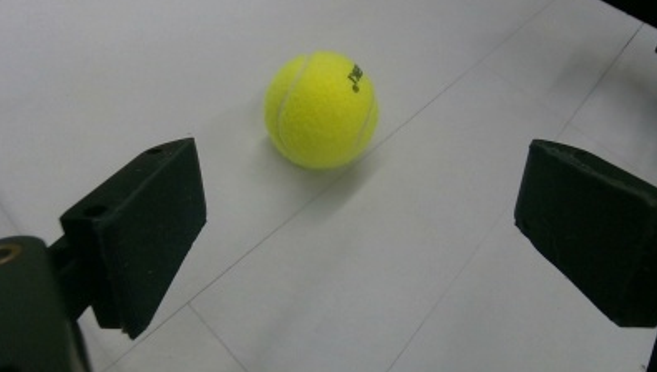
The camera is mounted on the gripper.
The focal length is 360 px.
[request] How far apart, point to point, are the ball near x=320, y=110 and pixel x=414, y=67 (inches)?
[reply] 6.3 inches
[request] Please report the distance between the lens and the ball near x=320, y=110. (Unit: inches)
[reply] 7.2 inches
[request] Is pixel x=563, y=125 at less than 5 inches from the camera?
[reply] No
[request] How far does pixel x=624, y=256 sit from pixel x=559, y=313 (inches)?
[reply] 6.9 inches
